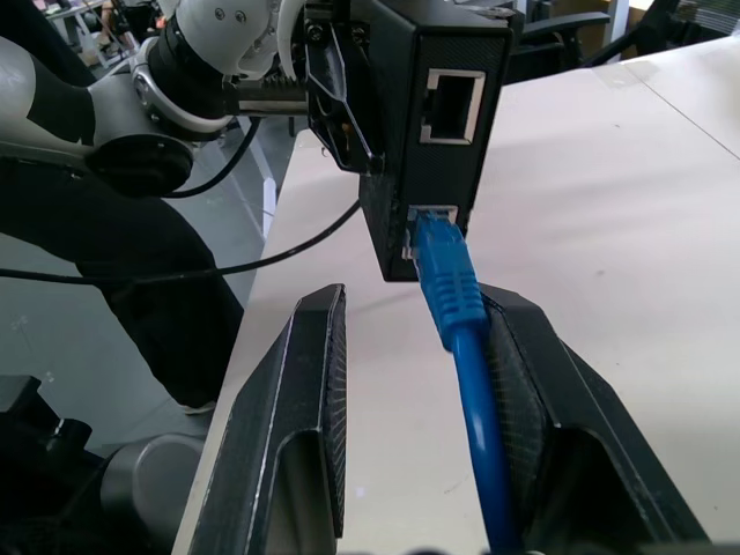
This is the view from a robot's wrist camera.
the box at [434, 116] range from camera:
10.1 cm.
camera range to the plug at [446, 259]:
9.7 cm.
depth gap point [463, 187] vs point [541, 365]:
4.5 cm.
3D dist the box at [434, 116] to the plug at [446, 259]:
3.2 cm.
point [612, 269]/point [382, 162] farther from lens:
Point [612, 269].
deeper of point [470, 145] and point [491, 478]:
Point [470, 145].
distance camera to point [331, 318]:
7.7 cm.
